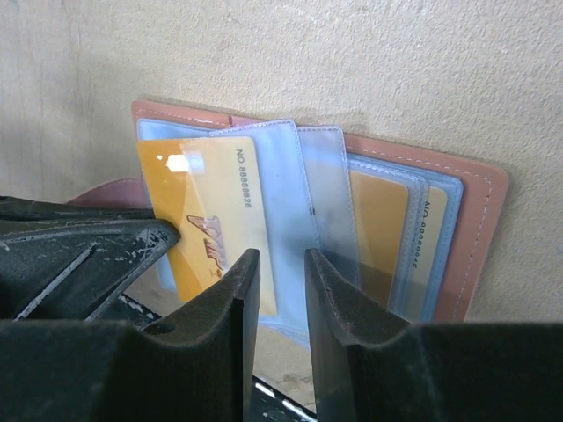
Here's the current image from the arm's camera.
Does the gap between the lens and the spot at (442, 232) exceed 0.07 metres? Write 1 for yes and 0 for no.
1
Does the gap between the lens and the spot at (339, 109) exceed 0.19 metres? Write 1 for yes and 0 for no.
0
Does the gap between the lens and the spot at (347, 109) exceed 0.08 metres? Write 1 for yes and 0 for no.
1
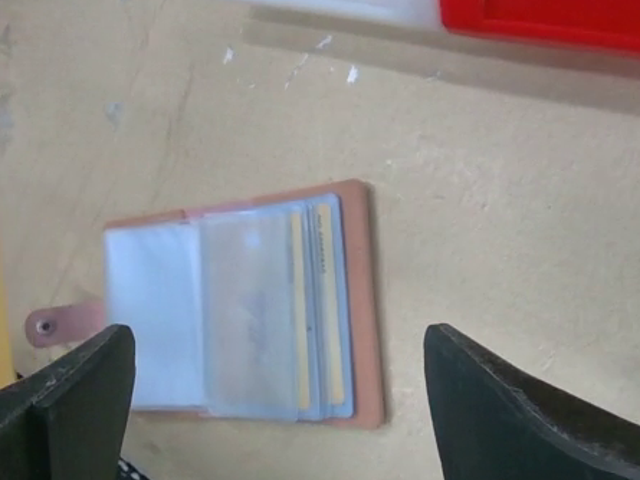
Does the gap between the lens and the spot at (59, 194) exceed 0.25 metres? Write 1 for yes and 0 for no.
1
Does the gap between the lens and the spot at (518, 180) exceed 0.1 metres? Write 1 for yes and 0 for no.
1
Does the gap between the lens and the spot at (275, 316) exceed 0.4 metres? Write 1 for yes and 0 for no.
0
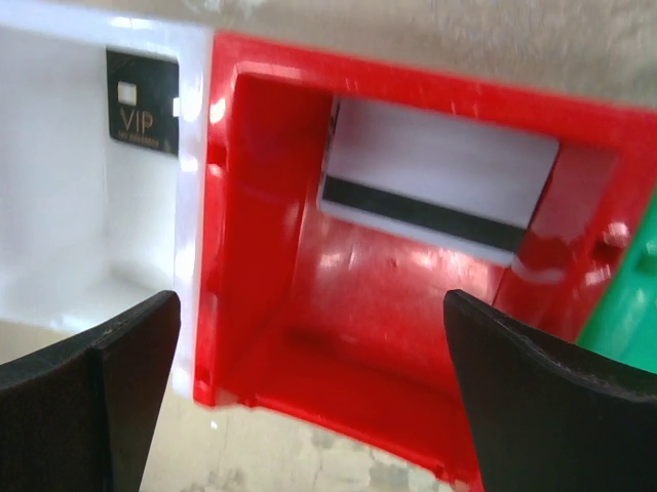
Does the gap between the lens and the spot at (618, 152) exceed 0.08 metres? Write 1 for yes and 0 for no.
1
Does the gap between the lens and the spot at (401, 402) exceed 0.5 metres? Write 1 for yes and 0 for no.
0
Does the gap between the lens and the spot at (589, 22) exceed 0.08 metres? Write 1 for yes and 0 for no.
1
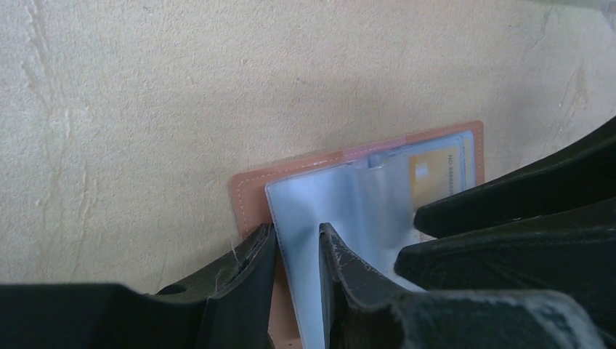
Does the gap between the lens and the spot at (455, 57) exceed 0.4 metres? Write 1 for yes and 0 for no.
0
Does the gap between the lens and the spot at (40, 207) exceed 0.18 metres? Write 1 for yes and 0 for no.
0
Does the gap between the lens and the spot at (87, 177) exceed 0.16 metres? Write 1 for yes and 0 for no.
0
